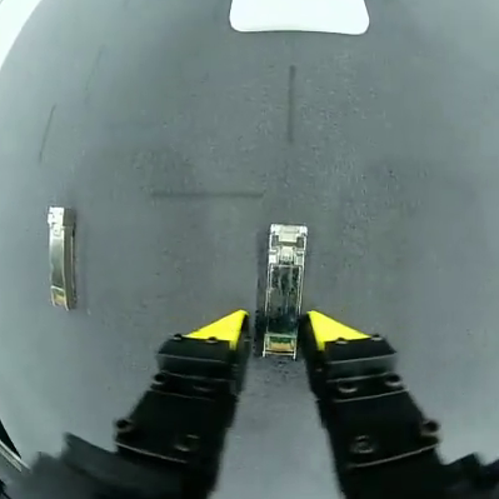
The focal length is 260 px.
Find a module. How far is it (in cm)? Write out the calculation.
Pixel: (283, 268)
Edge pixels: (265, 289), (302, 292)
Apparent size = sqrt((302 - 265)**2 + (292 - 289)**2) = 37 px
Real size ~ 1.6 cm
Depth = focal length * real size / apparent size = 260 * 1.6 / 37 = 11.2 cm
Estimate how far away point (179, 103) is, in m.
0.119
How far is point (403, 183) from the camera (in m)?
0.114
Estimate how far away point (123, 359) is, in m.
0.107
